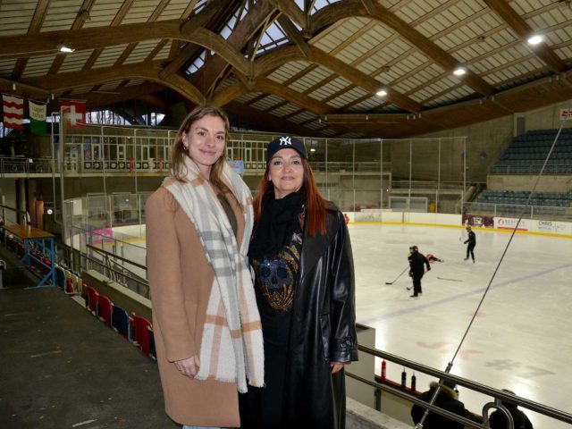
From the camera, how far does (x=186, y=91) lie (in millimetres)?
26905

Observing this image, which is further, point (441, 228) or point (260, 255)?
point (441, 228)

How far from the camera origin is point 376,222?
1126 inches

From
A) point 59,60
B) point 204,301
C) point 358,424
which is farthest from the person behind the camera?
point 59,60

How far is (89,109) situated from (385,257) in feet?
87.6

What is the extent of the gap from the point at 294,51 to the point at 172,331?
24.2m

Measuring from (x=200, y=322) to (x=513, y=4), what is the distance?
21543 millimetres

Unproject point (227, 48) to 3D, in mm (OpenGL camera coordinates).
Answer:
(-2690, 7626, -21451)

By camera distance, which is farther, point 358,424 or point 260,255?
point 358,424

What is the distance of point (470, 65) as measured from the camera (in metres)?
25.5

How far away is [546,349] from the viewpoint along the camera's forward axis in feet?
26.6

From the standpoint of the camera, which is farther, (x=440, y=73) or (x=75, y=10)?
(x=440, y=73)

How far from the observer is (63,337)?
455cm

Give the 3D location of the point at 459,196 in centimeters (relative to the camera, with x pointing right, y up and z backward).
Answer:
(1107, 117, -2946)

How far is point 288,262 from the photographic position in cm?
201

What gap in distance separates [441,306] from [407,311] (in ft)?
3.35

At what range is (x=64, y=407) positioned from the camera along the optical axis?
10.4 ft

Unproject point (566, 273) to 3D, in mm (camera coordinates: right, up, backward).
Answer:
(8553, -1814, -14072)

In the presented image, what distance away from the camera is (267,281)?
204 cm

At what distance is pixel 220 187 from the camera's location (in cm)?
207

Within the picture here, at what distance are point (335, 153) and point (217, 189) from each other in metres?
32.3

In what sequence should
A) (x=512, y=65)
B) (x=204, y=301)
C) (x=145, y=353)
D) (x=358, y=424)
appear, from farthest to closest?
1. (x=512, y=65)
2. (x=145, y=353)
3. (x=358, y=424)
4. (x=204, y=301)

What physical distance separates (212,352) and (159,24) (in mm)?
20056
